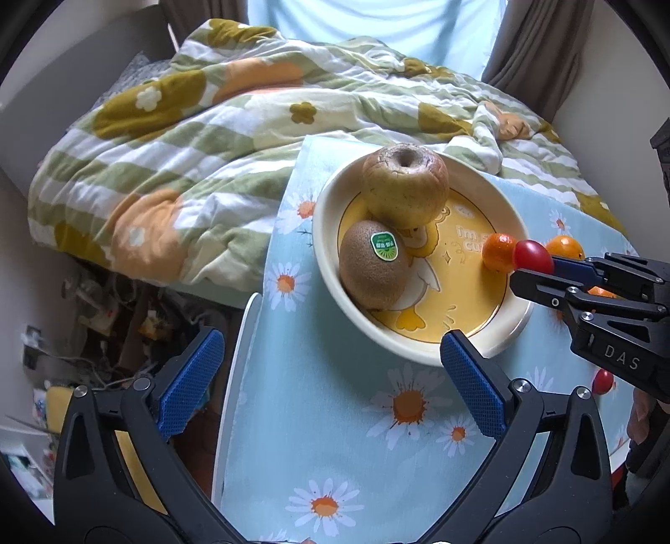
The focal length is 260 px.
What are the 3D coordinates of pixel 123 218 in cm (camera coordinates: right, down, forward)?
(-46.3, -8.3, 42.5)

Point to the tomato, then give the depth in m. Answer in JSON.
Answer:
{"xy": [533, 255], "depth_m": 0.132}

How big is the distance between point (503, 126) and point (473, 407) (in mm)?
898

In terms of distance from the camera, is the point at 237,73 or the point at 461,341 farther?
the point at 237,73

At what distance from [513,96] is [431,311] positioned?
4.888 ft

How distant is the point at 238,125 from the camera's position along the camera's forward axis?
1.664 ft

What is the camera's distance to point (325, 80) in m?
0.654

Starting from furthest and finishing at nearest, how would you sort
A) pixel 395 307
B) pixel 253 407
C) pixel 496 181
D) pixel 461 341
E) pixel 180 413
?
pixel 496 181
pixel 395 307
pixel 253 407
pixel 461 341
pixel 180 413

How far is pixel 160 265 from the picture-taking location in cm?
42.0

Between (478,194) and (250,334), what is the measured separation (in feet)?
0.799

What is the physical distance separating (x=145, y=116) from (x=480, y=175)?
74.7 cm

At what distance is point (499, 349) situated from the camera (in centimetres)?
14.4

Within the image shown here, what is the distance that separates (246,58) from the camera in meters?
0.546

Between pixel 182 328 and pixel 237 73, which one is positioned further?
pixel 182 328

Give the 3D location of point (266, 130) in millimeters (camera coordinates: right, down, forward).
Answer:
(-152, -286, 528)

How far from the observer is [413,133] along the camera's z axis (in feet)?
1.940

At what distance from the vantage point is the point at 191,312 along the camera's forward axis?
2.078 ft

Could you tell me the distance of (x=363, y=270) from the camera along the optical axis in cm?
16.2
